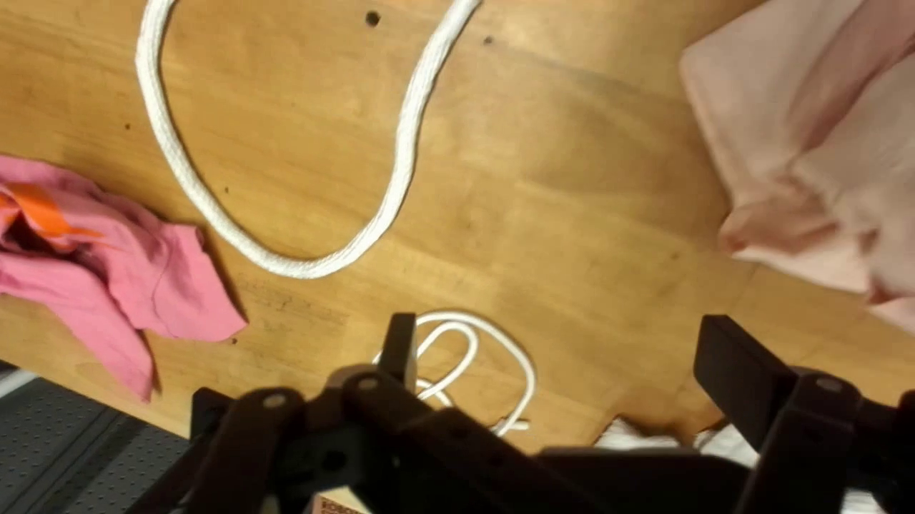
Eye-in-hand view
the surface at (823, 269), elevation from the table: 1.7 cm.
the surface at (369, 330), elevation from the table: 0.0 cm.
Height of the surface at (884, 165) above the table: 9.3 cm.
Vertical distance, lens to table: 34.9 cm.
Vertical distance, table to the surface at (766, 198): 1.7 cm.
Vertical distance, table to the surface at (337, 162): 0.0 cm.
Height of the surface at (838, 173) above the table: 6.9 cm.
